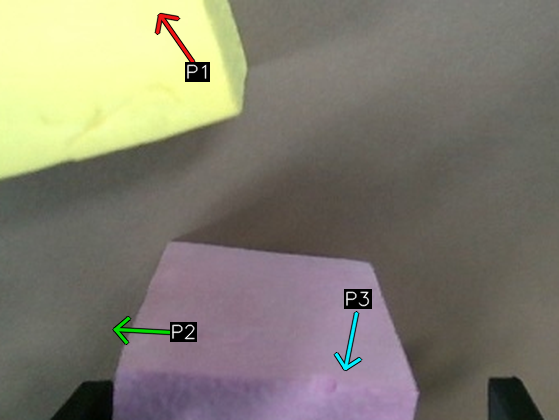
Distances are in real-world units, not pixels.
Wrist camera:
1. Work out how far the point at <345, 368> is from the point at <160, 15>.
7.9 centimeters
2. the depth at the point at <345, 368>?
13.4 centimeters
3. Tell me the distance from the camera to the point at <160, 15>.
10.7 centimeters
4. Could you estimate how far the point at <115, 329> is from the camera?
18.9 centimeters
